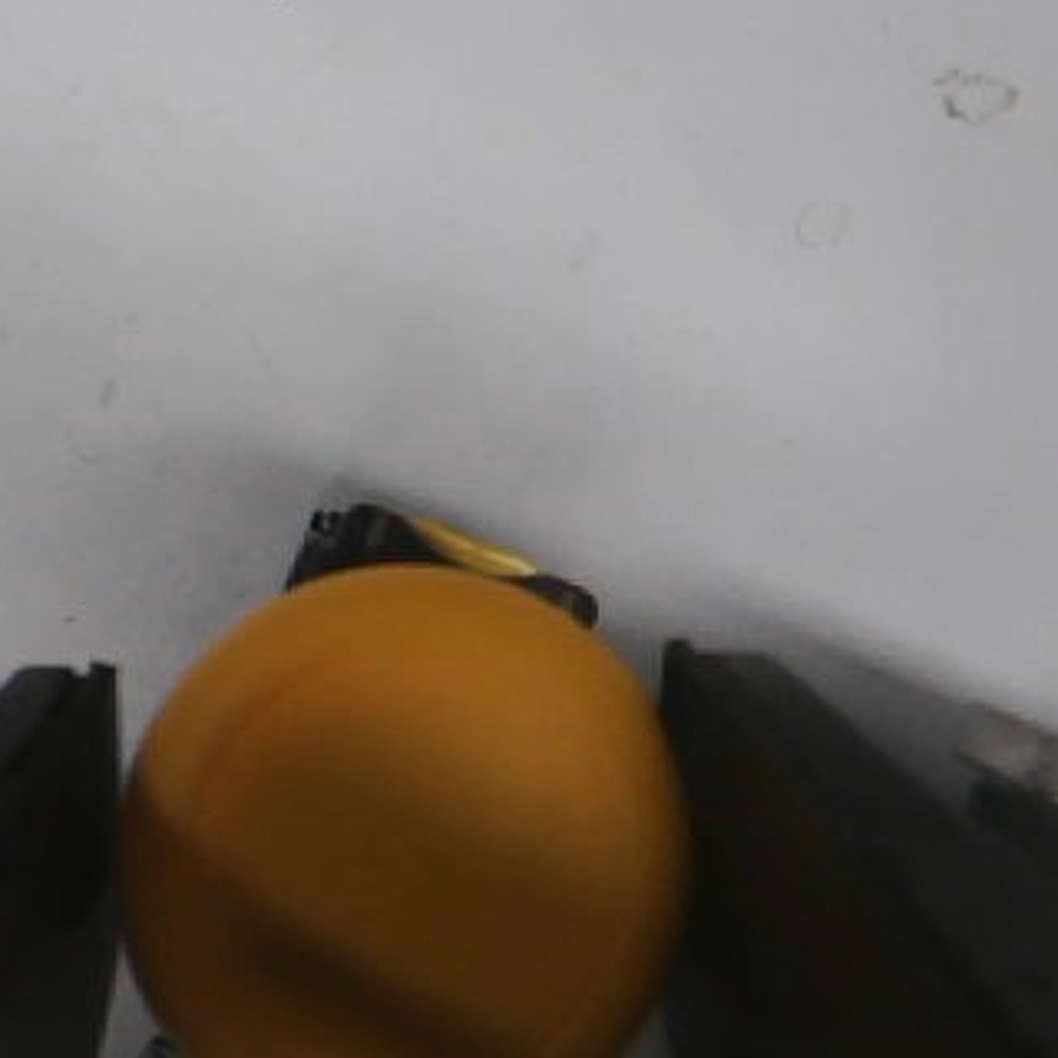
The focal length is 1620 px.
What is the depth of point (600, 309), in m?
0.185
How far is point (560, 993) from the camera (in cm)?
10.6
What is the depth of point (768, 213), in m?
0.186
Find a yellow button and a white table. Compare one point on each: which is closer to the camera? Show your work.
Yellow button: at (408, 857), depth ≈ 10.6 cm
White table: at (315, 71), depth ≈ 18.4 cm
Compare the depths: 10.6 < 18.4
Closer: yellow button
